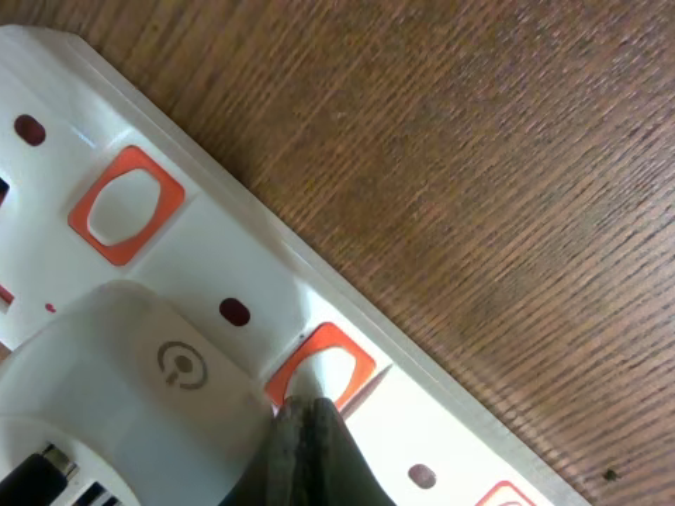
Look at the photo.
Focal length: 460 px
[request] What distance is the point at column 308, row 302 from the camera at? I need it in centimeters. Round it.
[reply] 10 cm.
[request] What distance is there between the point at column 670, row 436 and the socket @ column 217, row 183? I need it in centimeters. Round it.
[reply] 12 cm.
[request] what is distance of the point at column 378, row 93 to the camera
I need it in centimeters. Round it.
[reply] 10 cm.
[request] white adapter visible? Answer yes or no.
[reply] Yes.
